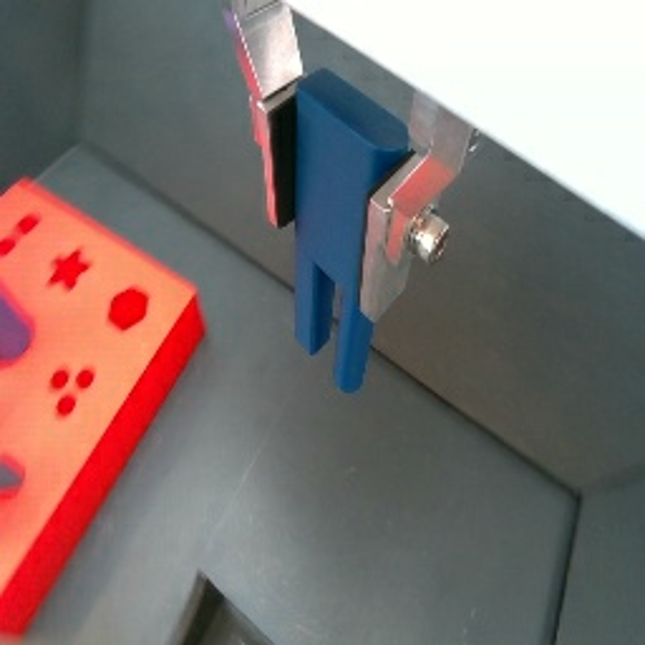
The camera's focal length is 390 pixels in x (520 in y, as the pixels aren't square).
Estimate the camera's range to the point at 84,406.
The depth is 30.3 cm.
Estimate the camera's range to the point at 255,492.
The depth is 33.0 cm.
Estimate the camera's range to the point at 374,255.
The depth is 11.5 cm.
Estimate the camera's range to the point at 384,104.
The depth is 35.5 cm.
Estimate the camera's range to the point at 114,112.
The depth is 47.9 cm.
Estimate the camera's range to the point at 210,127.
The depth is 42.9 cm.
